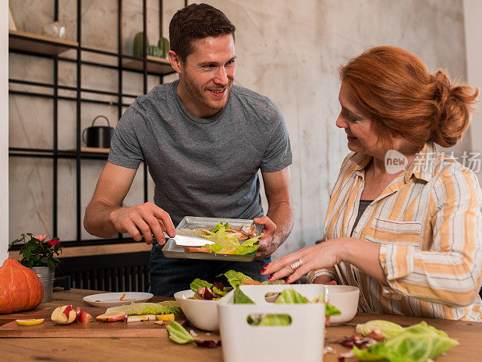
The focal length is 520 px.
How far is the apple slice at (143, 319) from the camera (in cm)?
121.4
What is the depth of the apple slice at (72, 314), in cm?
121.6
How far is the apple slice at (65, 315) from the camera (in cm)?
121.3
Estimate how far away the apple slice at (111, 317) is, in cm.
123.9
